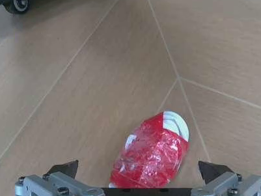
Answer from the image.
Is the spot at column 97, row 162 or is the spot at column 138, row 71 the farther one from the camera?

Farther: the spot at column 138, row 71

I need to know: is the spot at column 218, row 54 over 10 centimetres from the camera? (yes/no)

Yes

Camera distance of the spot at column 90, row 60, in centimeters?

Somewhere near 33.2 centimetres.

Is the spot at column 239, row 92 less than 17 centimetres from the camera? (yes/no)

No

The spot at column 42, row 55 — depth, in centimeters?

Estimated at 36.1 centimetres.

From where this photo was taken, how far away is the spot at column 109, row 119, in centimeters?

Somewhere near 28.4 centimetres.

